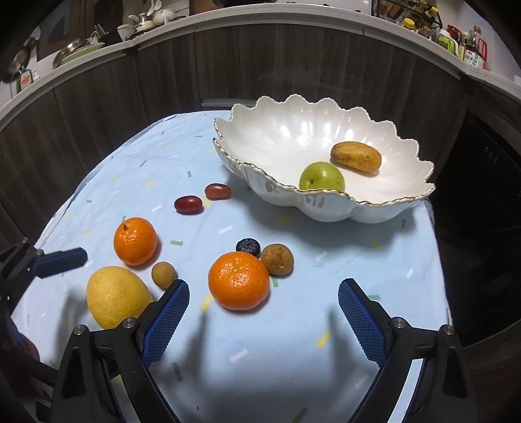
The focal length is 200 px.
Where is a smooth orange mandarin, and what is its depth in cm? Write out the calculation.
Location: (237, 276)
Edge pixels: (208, 280), (269, 280)
Span in pixels = 269 − 208 = 61 px
True span ≈ 4.4 cm
Distance from the camera = focal length × true span ÷ span in pixels = 200 × 4.4 ÷ 61 = 14.4 cm
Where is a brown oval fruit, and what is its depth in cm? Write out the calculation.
Location: (275, 256)
Edge pixels: (269, 244), (286, 273)
Span in pixels = √((286 − 269)² + (273 − 244)²) = 34 px
True span ≈ 2.8 cm
Distance from the camera = focal length × true span ÷ span in pixels = 200 × 2.8 ÷ 34 = 16.5 cm
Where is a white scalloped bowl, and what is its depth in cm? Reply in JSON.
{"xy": [266, 144], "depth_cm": 29.3}
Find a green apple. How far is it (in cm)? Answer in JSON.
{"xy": [321, 175], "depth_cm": 18.2}
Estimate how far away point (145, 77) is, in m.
0.635
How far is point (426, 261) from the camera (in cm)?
16.4
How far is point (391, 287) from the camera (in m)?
0.153
